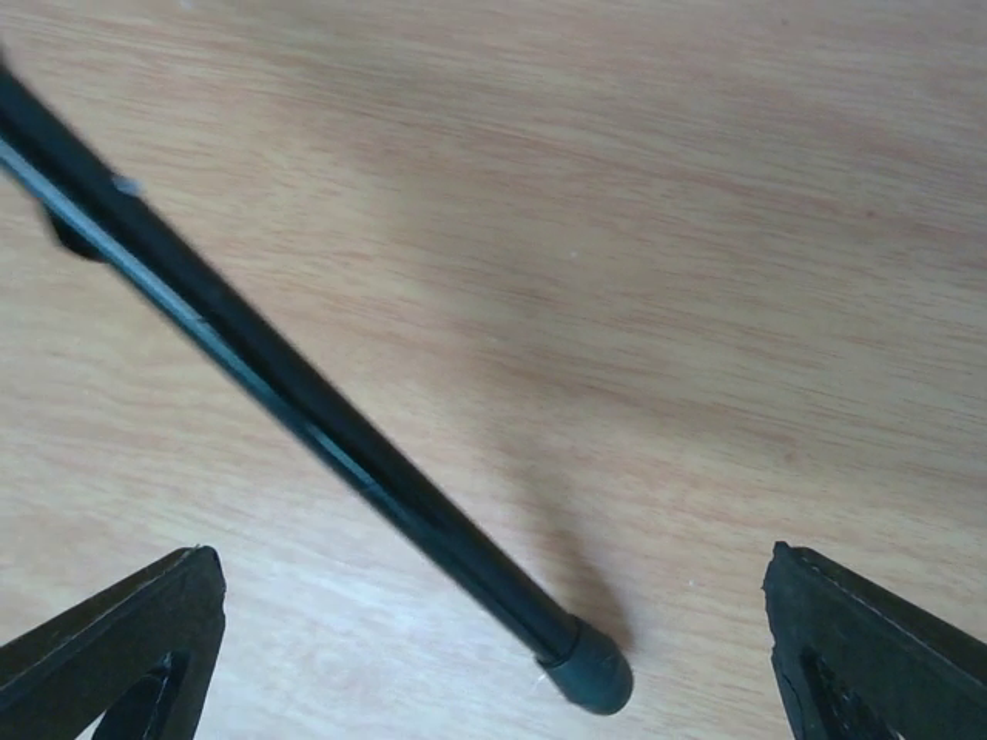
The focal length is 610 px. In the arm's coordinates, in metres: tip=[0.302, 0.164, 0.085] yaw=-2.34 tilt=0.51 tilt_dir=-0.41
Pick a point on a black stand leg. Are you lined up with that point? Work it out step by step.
Black stand leg: pixel (101, 219)
Where the gripper would land: (546, 495)
Offset right in the picture ≈ -0.063 m
Offset up in the picture ≈ 0.058 m
Picture right, in the arm's axes = (cos(yaw), sin(yaw)) = (cos(-2.34), sin(-2.34)) = (-0.696, -0.718)
Picture up, in the arm's axes = (-sin(yaw), cos(yaw)) = (0.718, -0.696)
Move = offset right × picture right + offset up × picture up = -0.063 × (-0.696, -0.718) + 0.058 × (0.718, -0.696) = (0.085, 0.005) m
Target = tip + move = (0.302, 0.164) + (0.085, 0.005) = (0.387, 0.169) m
Length of the move = √(0.085² + 0.005²) = 0.085 m
Lined up (within 0.02 m)? 0.085 ≥ 0.02, so no
